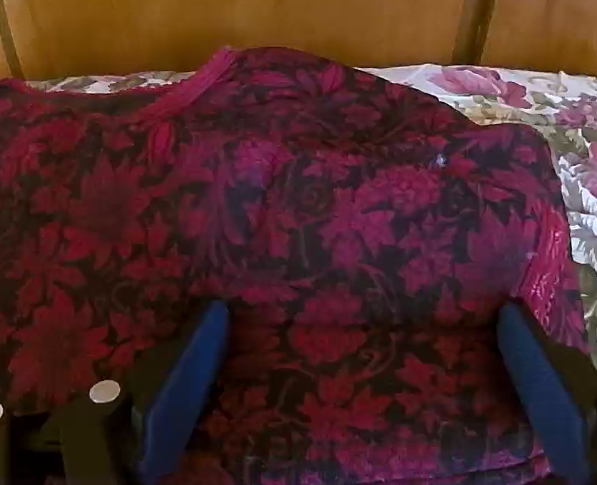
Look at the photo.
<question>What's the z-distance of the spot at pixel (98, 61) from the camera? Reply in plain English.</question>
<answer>The camera is separated from the spot at pixel (98, 61) by 31.5 cm.</answer>
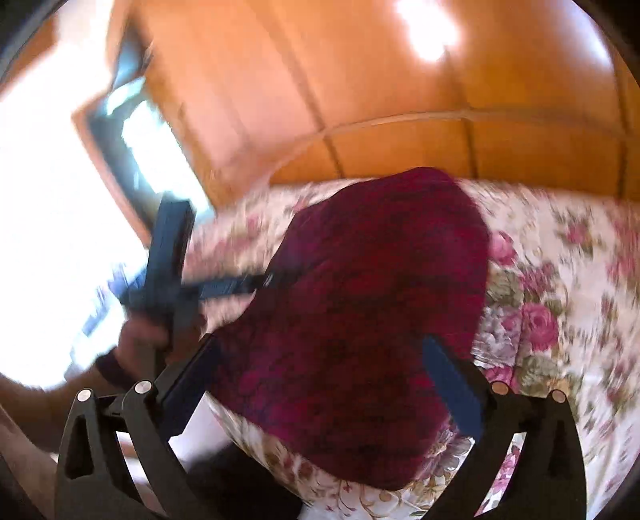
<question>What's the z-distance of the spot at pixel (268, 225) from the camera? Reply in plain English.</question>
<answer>The camera is separated from the spot at pixel (268, 225) by 54.0 cm.</answer>
